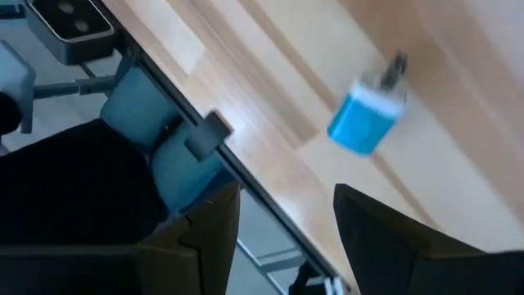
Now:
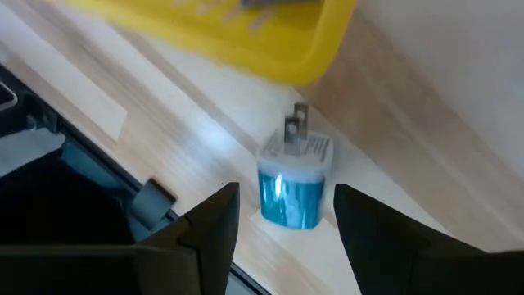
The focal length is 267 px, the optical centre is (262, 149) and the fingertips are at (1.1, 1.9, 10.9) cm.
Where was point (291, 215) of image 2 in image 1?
[356, 138]
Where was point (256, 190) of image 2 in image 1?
[318, 121]
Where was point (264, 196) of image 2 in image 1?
[341, 117]
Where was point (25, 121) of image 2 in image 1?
[112, 52]
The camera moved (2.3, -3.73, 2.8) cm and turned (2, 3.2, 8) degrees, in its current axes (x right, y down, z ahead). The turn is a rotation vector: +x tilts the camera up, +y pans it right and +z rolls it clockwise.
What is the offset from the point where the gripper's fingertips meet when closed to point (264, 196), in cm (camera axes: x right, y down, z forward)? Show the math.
In image 1: (341, 117)
Lens distortion: small
Corrected for the turn = (341, 117) rotated by (-2, -3.2, -8) degrees = (320, 117)
Parallax in y = 117 - 196 = -79 px
Pixels from centre = 117 - 149 = -32 px
Depth = (focal length * move down - pixels from centre * move ahead) / parallax = (267 * (-3.73) - (-32) * 2.8) / (-79) = (-995.91 - (-89.6)) / (-79) = -906.31 / (-79) = 11.5 cm
Right of the camera = (x - centre x) * depth / focal length = (264 - 262) * 11.5 / 267 = 0.1 cm
Down from the camera = (y - centre y) * depth / focal length = (196 - 149) * 11.5 / 267 = 2.0 cm
Offset = (right, down, depth) - fingertips = (0.1, 2.0, 11.5) - (1.1, 1.9, 10.9) = (-1.0, 0.1, 0.6) cm
Would closing now pinch that exact spot? yes
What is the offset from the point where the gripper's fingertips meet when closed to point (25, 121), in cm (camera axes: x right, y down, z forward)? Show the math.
In image 1: (112, 52)
Lens distortion: small
Corrected for the turn = (112, 52) rotated by (-2, -3.2, -8) degrees = (82, 82)
Parallax in x = 82 - 25 = 57 px
Pixels from centre = 82 - 262 = -180 px
Depth = (focal length * move right - pixels from centre * move ahead) / parallax = (267 * 2.3 - (-180) * 2.8) / 57 = (614.1 - (-504)) / 57 = 1118.1 / 57 = 19.6 cm
Right of the camera: about -17.6 cm
Down from the camera: about -2.0 cm
Offset = (right, down, depth) - fingertips = (-17.6, -2.0, 19.6) - (1.1, 1.9, 10.9) = (-18.7, -3.9, 8.7) cm
Would closing now pinch that exact spot? no
